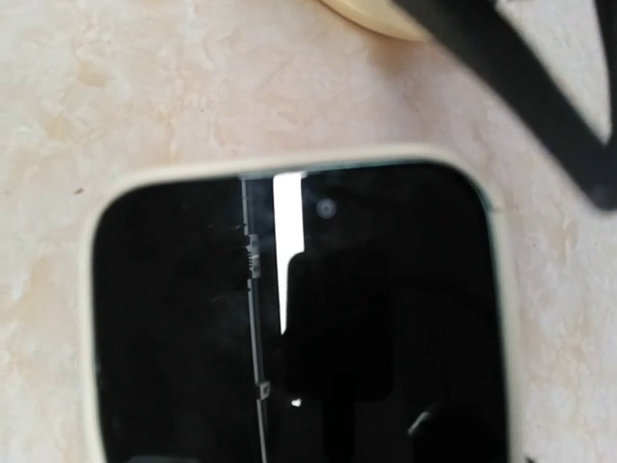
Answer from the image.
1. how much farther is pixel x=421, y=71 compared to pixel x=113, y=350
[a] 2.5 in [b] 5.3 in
[b] 5.3 in
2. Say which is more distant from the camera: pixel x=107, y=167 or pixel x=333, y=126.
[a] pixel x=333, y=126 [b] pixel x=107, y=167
[a] pixel x=333, y=126
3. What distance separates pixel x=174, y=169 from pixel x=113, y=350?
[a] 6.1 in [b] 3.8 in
[b] 3.8 in
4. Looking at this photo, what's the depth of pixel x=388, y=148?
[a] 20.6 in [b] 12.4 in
[b] 12.4 in
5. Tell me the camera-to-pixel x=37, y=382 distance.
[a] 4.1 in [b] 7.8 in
[b] 7.8 in
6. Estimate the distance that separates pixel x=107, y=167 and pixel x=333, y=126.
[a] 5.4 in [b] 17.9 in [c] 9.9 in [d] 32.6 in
[a] 5.4 in
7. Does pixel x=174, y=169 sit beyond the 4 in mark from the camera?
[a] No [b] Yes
[b] Yes
